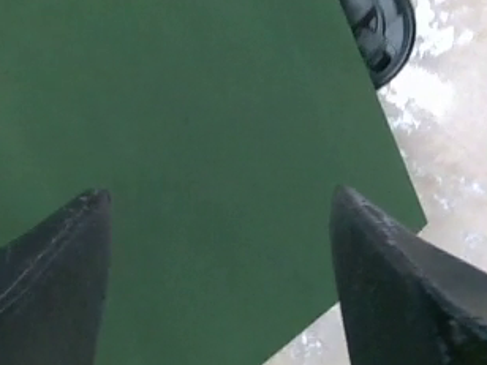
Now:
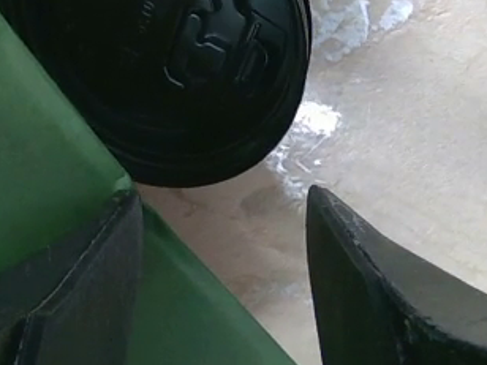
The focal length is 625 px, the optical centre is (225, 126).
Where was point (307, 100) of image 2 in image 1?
[420, 72]
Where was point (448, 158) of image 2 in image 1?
[485, 111]
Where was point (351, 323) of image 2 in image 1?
on the gripper
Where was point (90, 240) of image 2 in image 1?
on the gripper
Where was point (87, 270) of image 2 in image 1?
on the gripper
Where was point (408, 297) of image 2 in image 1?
on the gripper
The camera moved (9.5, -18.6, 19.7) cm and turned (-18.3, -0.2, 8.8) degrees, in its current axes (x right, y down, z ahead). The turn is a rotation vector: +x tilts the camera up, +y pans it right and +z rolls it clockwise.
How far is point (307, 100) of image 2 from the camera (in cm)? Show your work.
Same point in image 1: (420, 72)
Lens distortion: small
Corrected for the turn = (420, 72) rotated by (18.3, 0.2, -8.8) degrees = (413, -175)
Parallax in y = -175 - 100 = -275 px
Pixels from centre = -175 - 126 = -301 px
Depth = (focal length * move down - pixels from centre * move ahead) / parallax = (625 * (-18.6) - (-301) * 19.7) / (-275) = (-11625 - (-5929.7)) / (-275) = -5695.3 / (-275) = 20.7 cm
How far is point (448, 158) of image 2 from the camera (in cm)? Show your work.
Same point in image 1: (485, 111)
Lens distortion: small
Corrected for the turn = (485, 111) rotated by (18.3, 0.2, -8.8) degrees = (485, -141)
Parallax in y = -141 - 158 = -299 px
Pixels from centre = -141 - 126 = -267 px
Depth = (focal length * move down - pixels from centre * move ahead) / parallax = (625 * (-18.6) - (-267) * 19.7) / (-299) = (-11625 - (-5259.9)) / (-299) = -6365.1 / (-299) = 21.3 cm
